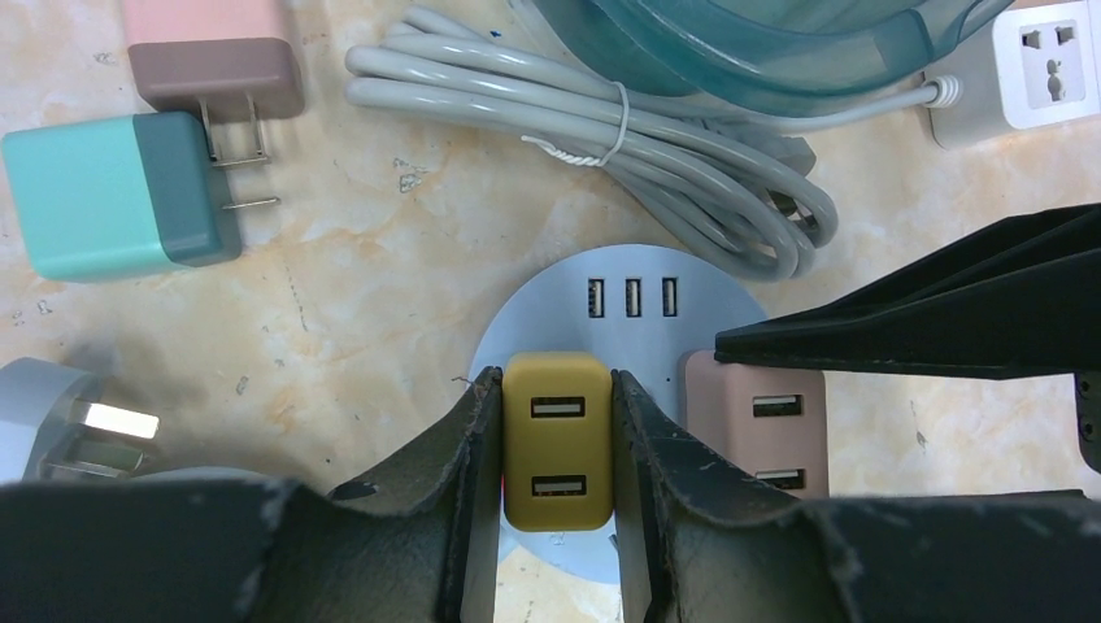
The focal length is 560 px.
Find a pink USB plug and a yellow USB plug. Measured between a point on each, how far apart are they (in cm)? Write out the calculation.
Pink USB plug: at (212, 52), depth ≈ 15.5 cm
Yellow USB plug: at (556, 386), depth ≈ 12.8 cm
Difference across the image ≈ 13.1 cm
Depth difference = 15.5 - 12.8 = 2.7 cm
Straight-line distance = sqrt(difference across the image^2 + depth difference^2) = sqrt(13.1^2 + 2.7^2) = 13.4 cm
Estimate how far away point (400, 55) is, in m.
0.15
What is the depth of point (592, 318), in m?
0.17
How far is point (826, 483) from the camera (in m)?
0.13
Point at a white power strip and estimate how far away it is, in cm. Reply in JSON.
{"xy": [1022, 65], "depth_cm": 22.6}
